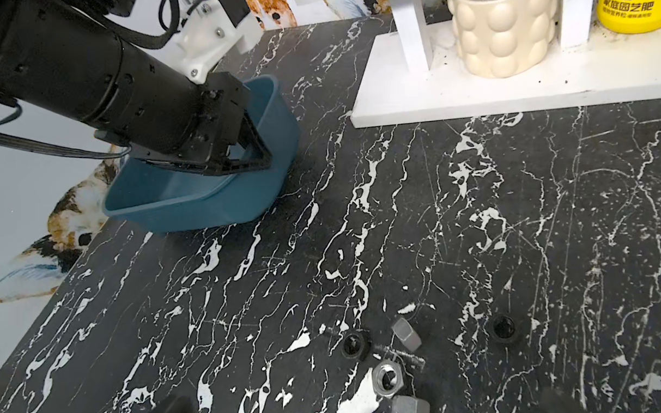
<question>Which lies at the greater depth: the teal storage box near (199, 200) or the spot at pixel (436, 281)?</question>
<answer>Farther: the teal storage box near (199, 200)</answer>
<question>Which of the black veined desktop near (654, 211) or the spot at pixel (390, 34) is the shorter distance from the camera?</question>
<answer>Should be the black veined desktop near (654, 211).</answer>
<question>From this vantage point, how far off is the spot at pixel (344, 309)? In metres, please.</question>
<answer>Approximately 0.327 m.</answer>
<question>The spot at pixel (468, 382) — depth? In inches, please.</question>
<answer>I'd estimate 10.0 in.</answer>
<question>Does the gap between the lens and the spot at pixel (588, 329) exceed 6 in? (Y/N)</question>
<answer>Y</answer>
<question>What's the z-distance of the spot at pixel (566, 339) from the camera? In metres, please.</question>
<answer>Maybe 0.239 m.</answer>
